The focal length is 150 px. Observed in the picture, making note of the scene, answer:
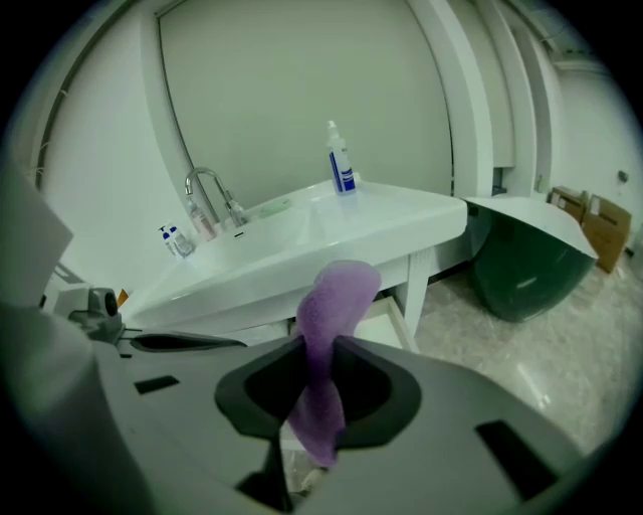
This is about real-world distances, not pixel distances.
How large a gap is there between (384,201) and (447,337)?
85.2 cm

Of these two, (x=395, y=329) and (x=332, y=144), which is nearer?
(x=395, y=329)

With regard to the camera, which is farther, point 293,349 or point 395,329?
point 395,329

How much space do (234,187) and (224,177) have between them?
7.7 cm

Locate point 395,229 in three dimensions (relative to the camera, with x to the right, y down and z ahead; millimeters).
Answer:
(84, -34, 166)

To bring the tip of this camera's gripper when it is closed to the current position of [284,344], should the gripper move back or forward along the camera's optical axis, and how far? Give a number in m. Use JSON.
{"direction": "back", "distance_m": 0.020}

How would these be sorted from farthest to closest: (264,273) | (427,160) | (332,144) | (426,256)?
(427,160) → (332,144) → (426,256) → (264,273)

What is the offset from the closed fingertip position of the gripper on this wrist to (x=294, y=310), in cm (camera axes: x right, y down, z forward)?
(-4.5, 4.0, 15.9)

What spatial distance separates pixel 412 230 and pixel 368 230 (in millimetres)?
57

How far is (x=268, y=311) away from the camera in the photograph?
25.9 centimetres

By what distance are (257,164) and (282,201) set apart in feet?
1.122

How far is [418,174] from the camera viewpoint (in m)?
0.783

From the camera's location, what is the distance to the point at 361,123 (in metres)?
0.610

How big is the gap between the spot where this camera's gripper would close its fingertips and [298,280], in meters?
0.085

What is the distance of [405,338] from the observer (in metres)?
0.266

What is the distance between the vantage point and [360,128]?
62.3 cm

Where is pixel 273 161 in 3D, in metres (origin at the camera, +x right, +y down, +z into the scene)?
(-0.246, -0.487, 0.659)

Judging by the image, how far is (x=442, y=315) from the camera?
75.3 centimetres

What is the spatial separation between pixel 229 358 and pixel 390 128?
3.384 feet

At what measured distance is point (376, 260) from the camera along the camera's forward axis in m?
0.182

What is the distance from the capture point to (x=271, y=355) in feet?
0.232

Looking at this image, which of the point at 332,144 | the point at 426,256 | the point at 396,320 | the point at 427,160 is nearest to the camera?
the point at 426,256

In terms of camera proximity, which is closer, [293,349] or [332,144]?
[293,349]

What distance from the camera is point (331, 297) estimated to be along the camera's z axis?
0.331ft

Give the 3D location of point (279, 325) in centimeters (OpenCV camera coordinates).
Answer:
(-9.9, 15.0, 32.2)

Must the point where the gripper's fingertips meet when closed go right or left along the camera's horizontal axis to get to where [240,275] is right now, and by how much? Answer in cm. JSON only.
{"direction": "left", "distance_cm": 9.4}

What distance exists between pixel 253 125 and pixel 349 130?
47.0 centimetres
